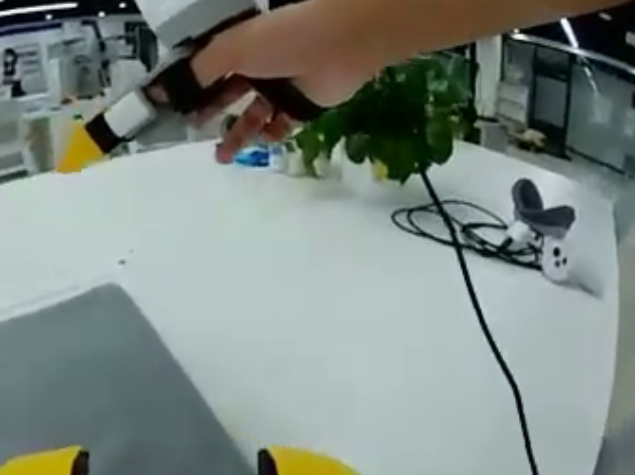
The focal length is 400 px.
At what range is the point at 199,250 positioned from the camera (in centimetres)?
54.8

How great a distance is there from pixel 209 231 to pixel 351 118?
0.346m

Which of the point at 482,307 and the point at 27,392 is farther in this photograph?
the point at 482,307

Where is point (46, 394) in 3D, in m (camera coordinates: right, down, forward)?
(-0.224, 0.136, 0.266)

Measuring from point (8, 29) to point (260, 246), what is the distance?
672.2cm

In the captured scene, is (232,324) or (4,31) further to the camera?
(4,31)

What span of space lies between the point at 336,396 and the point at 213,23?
302 millimetres

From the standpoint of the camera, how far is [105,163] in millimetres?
945

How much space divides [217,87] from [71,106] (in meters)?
2.628

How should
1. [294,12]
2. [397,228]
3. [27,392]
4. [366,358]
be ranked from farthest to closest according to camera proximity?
1. [397,228]
2. [366,358]
3. [27,392]
4. [294,12]

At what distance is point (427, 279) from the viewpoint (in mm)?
550

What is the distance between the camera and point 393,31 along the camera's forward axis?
0.193 metres

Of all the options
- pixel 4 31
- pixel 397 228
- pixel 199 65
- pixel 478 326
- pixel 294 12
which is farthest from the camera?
pixel 4 31

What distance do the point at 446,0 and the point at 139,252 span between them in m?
0.494

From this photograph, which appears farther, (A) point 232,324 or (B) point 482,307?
(B) point 482,307

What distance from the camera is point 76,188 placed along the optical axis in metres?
0.755

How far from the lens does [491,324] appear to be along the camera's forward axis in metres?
0.468

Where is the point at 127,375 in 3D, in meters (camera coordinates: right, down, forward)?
(-0.163, 0.123, 0.310)

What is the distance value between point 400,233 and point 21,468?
660 millimetres

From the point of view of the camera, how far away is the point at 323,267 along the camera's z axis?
21.40 inches

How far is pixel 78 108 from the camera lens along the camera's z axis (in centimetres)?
228.1

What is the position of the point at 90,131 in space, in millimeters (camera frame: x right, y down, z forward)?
(-159, -81, 250)

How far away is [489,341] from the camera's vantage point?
44.1 cm
